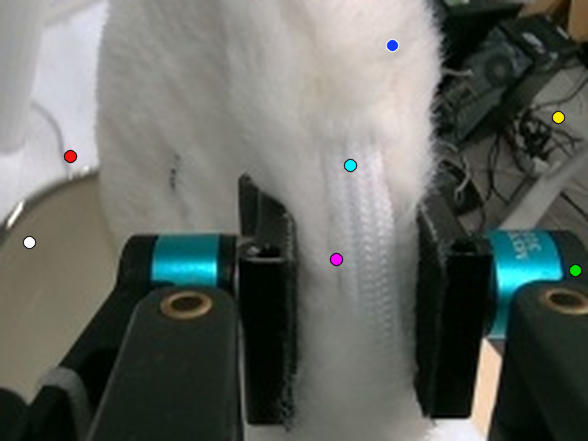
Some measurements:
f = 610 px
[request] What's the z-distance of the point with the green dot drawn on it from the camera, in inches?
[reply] 3.4
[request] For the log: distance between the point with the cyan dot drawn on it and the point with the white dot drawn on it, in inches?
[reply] 4.7
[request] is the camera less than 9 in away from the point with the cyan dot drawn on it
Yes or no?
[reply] Yes
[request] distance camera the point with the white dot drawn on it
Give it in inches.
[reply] 7.1
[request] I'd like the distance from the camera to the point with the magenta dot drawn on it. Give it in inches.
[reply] 3.9
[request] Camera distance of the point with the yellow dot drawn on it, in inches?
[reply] 81.7
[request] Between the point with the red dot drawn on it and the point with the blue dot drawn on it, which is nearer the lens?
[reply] point with the blue dot drawn on it
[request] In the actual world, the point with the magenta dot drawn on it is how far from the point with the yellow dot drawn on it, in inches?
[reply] 86.6
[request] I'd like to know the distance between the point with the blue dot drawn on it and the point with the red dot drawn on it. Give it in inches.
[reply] 8.7
